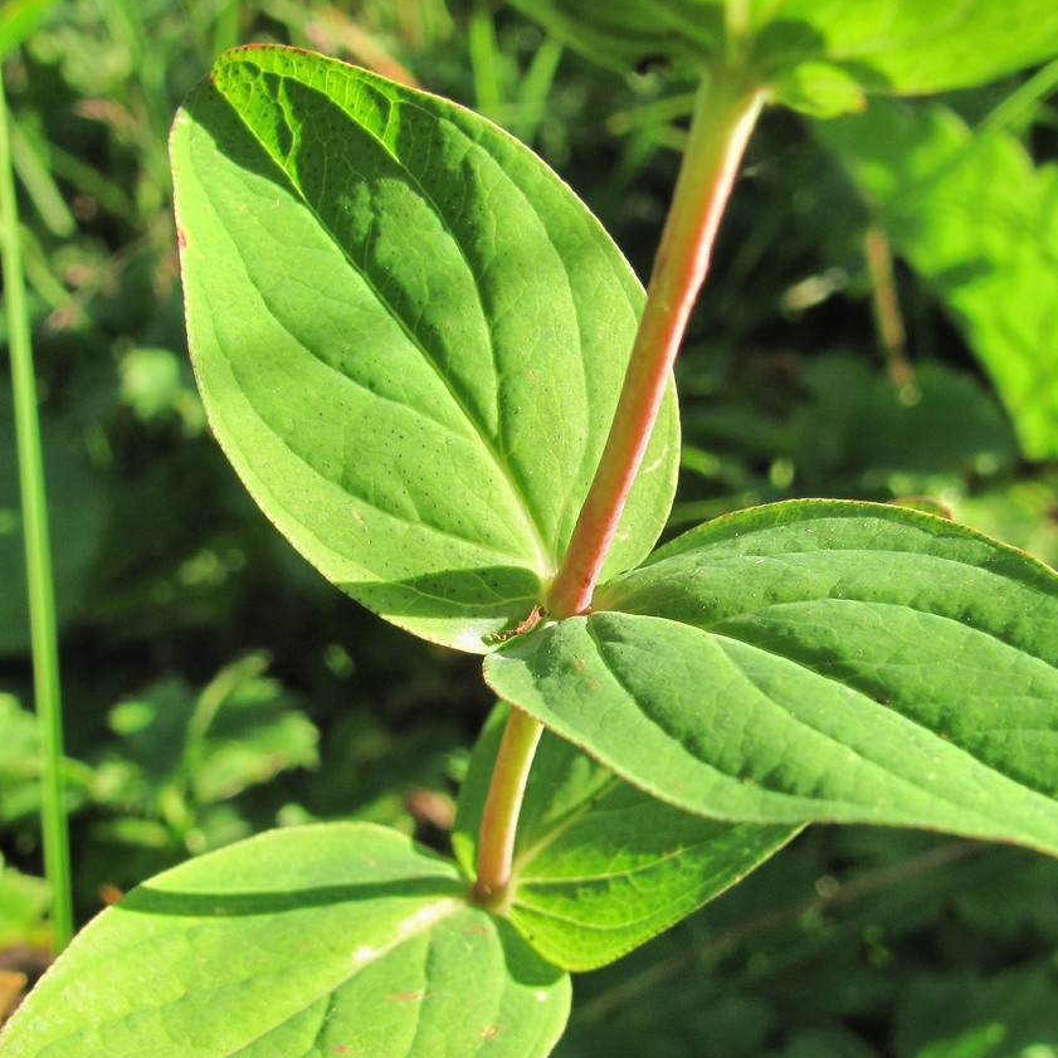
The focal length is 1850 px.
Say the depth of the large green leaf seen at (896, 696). 98 millimeters.
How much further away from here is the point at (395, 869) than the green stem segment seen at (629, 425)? 30 millimeters.
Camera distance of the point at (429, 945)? 129 millimeters.
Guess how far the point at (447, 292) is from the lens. 116 millimeters.
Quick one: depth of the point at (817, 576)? 104 millimeters.
